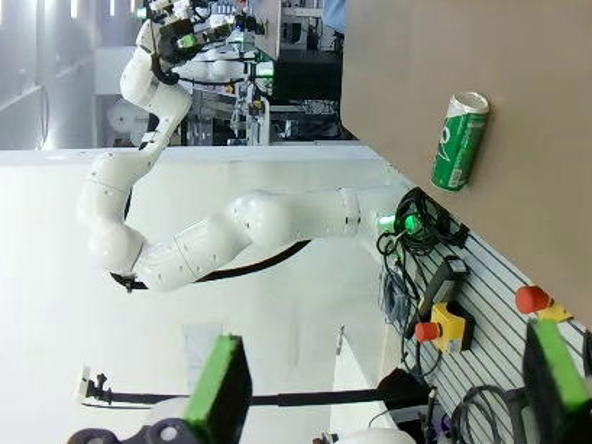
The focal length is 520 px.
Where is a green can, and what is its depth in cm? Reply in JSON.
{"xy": [466, 117], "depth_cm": 66.3}
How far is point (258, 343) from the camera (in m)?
2.118
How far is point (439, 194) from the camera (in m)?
0.823
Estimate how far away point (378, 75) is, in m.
1.056
